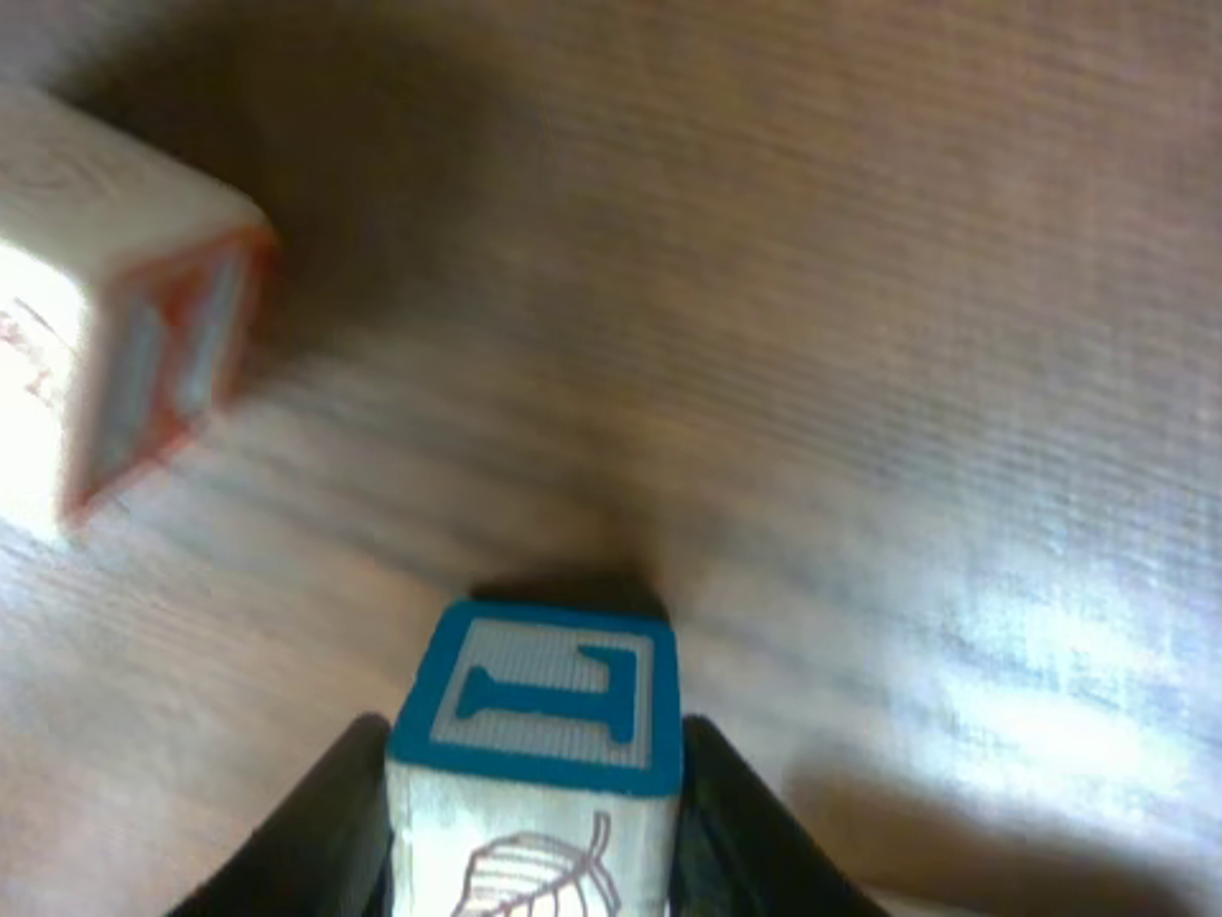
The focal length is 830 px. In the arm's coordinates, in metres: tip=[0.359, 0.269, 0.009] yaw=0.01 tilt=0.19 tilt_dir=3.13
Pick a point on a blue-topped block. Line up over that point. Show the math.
Blue-topped block: at (540, 704)
Where the gripper would land: (528, 759)
Error right in the picture ≈ 0.002 m
Error up in the picture ≈ 0.012 m
Picture right, in the arm's axes = (cos(yaw), sin(yaw)) = (cos(0.01), sin(0.01)) = (1.000, 0.010)
Picture up, in the arm's axes = (-sin(yaw), cos(yaw)) = (-0.010, 1.000)
Move = error right × picture right + error up × picture up = 0.002 × (1.000, 0.010) + 0.012 × (-0.010, 1.000) = (0.002, 0.012) m
New position = tip + move = (0.359, 0.269) + (0.002, 0.012) = (0.361, 0.281) m
Distance to move = √(0.002² + 0.012²) = 0.012 m
Already lined up (within 0.02 m)? 0.012 < 0.02, so yes
